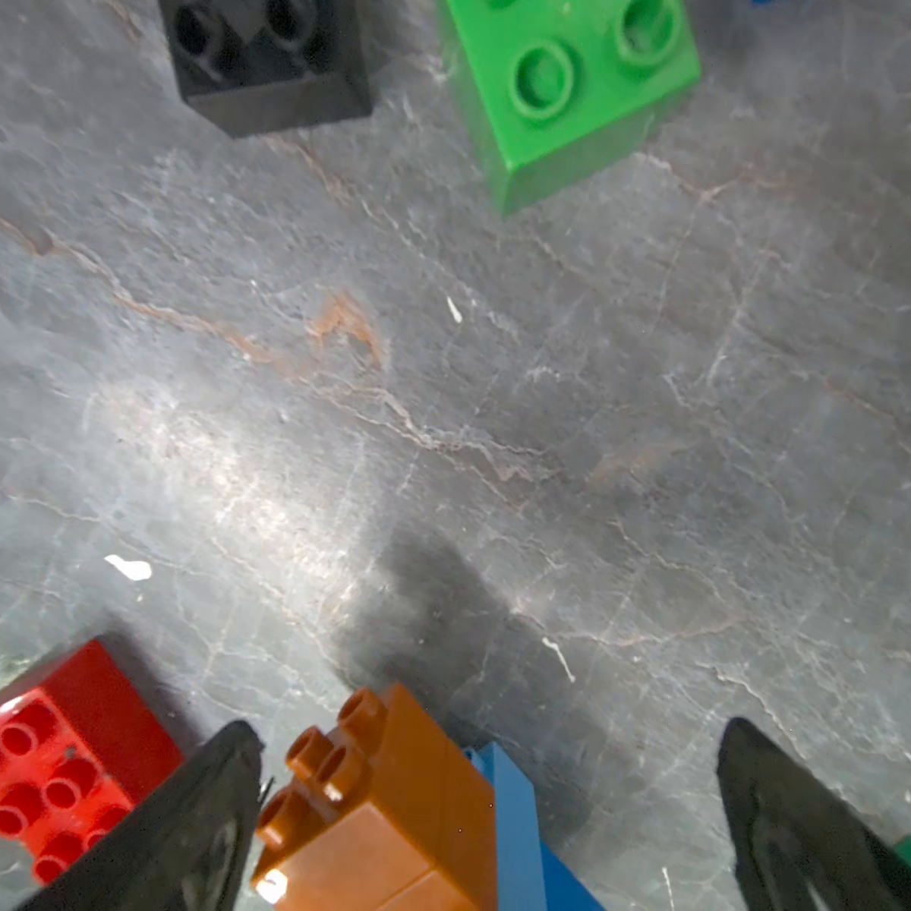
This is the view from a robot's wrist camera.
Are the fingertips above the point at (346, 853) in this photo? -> yes
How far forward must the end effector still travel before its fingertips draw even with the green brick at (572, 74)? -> 23 mm
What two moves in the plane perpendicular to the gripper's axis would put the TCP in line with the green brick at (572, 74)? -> right 11 mm / up 100 mm
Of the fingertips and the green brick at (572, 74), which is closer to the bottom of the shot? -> the fingertips
